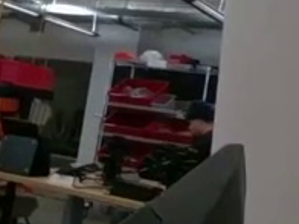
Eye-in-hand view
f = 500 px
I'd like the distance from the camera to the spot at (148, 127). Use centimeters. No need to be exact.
Close to 503cm.

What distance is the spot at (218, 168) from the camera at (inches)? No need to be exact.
About 4in from the camera.

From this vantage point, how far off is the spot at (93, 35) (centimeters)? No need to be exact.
555cm.

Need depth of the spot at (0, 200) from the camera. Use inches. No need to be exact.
Somewhere near 126in.

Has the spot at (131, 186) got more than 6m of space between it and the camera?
No.

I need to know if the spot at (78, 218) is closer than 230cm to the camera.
No.

